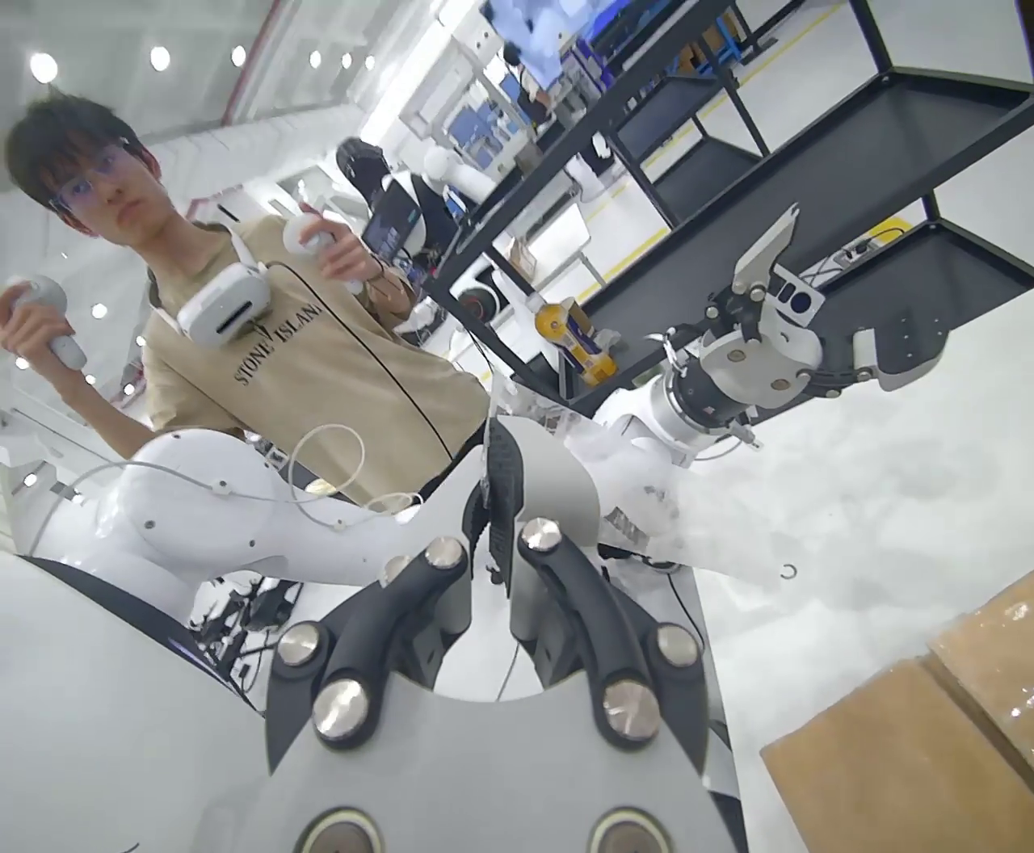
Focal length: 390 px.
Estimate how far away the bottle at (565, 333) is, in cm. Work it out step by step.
Real span ≈ 19.9 cm
Edge pixels: (529, 296), (608, 378)
Span in pixels = √((608 - 529)² + (378 - 296)²) = 114 px
Distance from the camera = focal length · real span / span in pixels = 390 · 19.9 / 114 = 68.1 cm
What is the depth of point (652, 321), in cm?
68.8
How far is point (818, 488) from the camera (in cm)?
45.6
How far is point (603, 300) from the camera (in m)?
0.86
